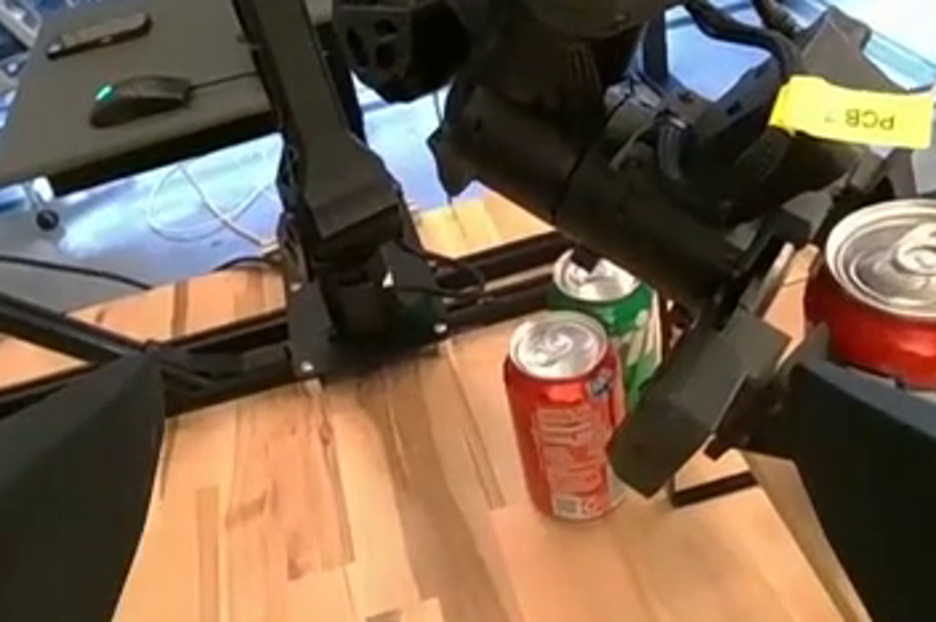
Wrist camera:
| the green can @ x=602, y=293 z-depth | 0.501 metres |
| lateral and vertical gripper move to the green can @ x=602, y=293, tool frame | Right: 0.097 metres, down: 0.147 metres |
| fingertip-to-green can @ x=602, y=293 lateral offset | Right: 0.097 metres |
